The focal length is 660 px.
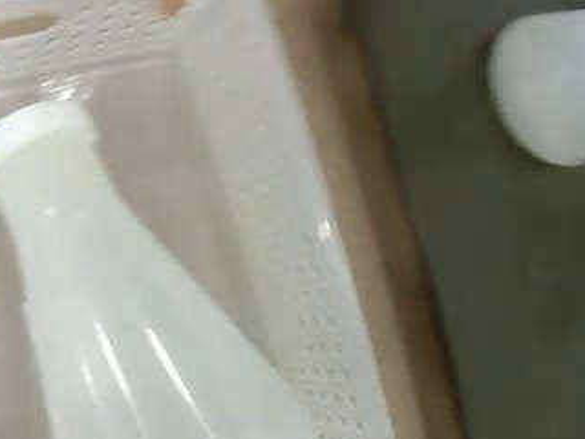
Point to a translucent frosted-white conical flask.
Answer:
(139, 399)

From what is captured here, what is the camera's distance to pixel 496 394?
0.388 meters

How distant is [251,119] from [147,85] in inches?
2.54

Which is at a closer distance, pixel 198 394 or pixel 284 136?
pixel 198 394

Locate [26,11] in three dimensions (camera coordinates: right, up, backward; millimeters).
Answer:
(-98, 81, -228)

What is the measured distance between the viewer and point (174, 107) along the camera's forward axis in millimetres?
321

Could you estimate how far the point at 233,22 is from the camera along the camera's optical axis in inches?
10.93

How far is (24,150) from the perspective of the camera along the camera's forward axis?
235 mm

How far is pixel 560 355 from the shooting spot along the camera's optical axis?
1.383 ft

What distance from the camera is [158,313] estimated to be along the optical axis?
23.6cm

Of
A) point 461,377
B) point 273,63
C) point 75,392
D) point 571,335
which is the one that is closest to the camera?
point 75,392

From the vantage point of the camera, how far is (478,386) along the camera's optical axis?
0.381 metres

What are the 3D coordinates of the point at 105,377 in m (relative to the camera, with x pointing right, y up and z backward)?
(-0.067, -0.056, -0.225)

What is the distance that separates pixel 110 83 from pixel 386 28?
171 millimetres

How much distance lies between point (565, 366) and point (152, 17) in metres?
0.343

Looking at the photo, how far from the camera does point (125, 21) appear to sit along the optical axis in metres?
0.270

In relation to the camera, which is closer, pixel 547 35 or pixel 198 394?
pixel 198 394

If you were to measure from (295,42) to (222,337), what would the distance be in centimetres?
18.9
